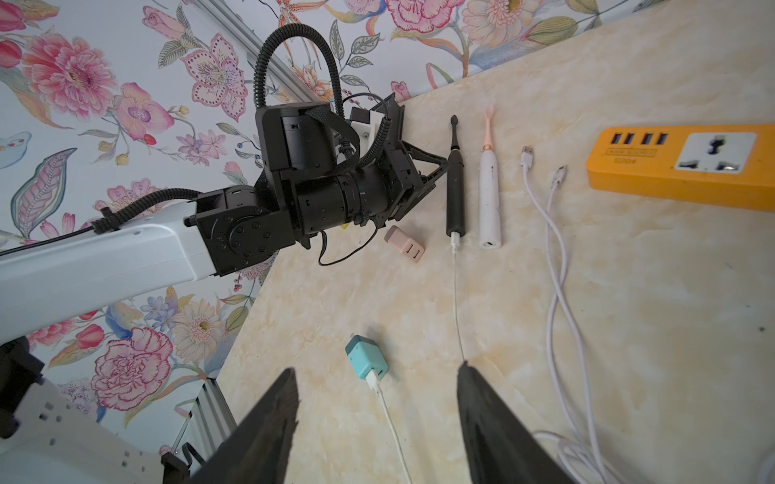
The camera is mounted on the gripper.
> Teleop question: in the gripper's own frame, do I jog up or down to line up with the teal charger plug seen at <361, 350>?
down
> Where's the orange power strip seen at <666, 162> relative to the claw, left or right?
right
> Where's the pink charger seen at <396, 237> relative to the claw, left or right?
right
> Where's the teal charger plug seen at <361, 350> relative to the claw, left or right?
left
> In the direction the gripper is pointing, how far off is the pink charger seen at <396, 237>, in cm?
27.8
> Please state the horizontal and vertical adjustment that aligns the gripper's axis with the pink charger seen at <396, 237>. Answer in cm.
right 2.3 / down 8.9
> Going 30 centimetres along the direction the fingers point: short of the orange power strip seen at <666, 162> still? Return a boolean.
False
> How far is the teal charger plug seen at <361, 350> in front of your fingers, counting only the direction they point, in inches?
7.0
